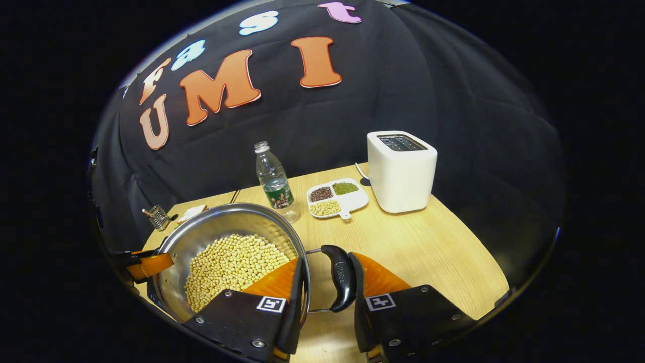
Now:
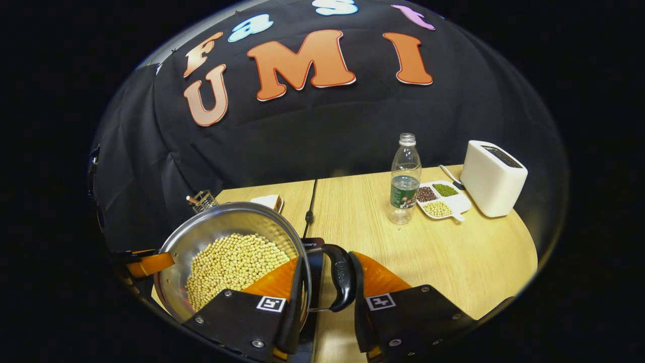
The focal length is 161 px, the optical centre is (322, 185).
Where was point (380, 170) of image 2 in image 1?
[294, 175]
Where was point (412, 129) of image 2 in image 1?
[322, 132]
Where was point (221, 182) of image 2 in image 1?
[175, 197]
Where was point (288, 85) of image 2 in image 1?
[208, 110]
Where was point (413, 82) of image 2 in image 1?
[318, 85]
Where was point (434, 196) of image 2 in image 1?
[330, 195]
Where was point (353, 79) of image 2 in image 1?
[258, 95]
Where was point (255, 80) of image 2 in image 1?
[185, 108]
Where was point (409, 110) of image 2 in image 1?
[316, 113]
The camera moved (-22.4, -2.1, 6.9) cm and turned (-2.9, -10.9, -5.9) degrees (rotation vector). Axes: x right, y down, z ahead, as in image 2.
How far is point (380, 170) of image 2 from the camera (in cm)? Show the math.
Match in image 1: (294, 175)
Lens distortion: small
Corrected for the turn = (294, 175) rotated by (2.9, 10.9, 5.9) degrees = (326, 166)
Parallax in x = 326 - 380 = -54 px
Pixels from centre = 326 - 322 = 4 px
Depth = (focal length * move right - pixels from centre * move ahead) / parallax = (161 * (-22.4) - 4 * 6.9) / (-54) = (-3606.4 - 27.6) / (-54) = -3634 / (-54) = 67.3 cm
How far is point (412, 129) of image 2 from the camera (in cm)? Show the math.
Match in image 1: (322, 132)
Lens distortion: too large to triangulate
Estimated depth ~ 55.8 cm
